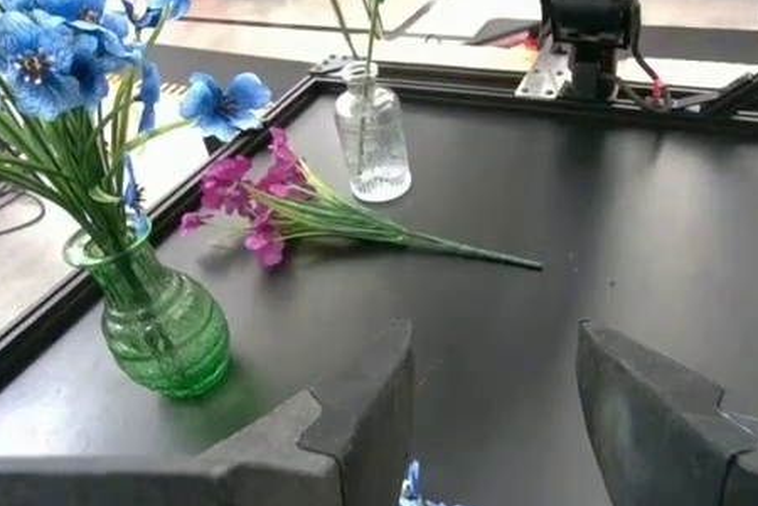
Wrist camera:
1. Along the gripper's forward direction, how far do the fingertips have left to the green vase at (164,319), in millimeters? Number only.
216
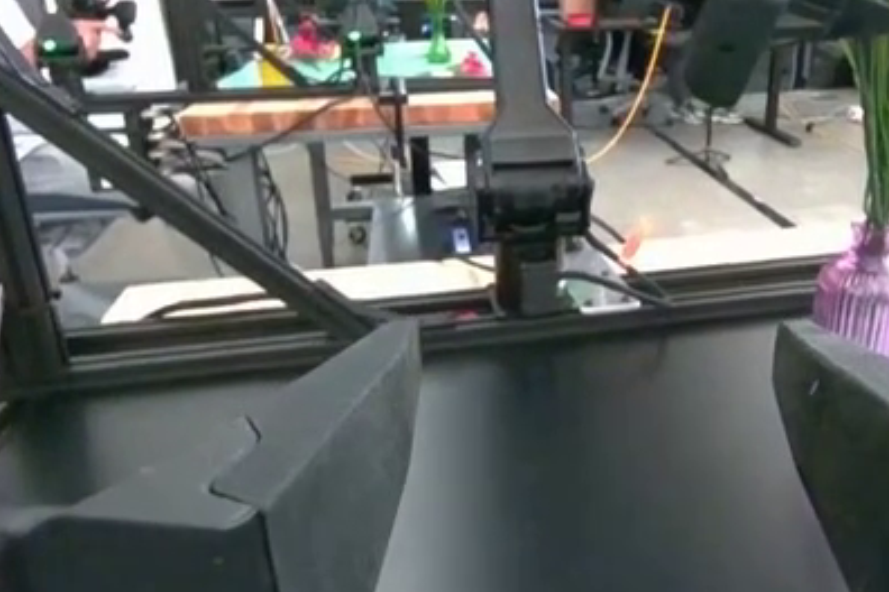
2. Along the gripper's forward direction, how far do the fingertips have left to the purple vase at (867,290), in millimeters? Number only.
310
